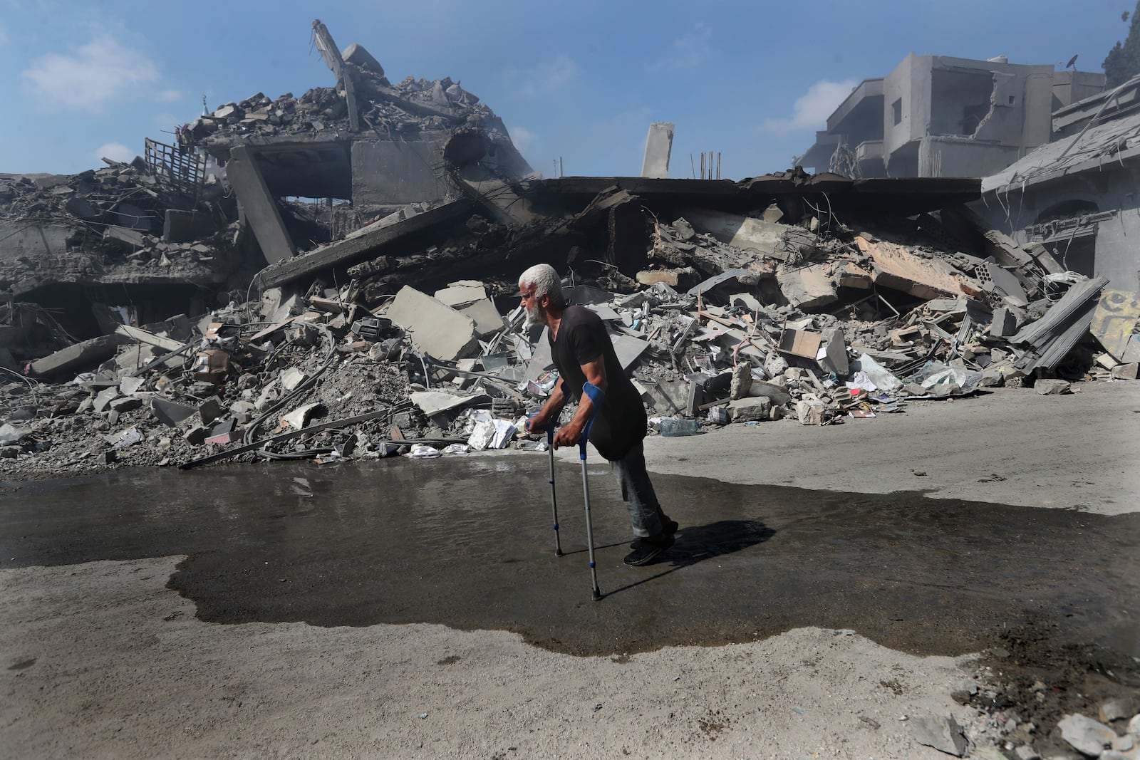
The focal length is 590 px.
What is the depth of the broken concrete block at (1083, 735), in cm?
171.1
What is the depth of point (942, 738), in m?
1.777
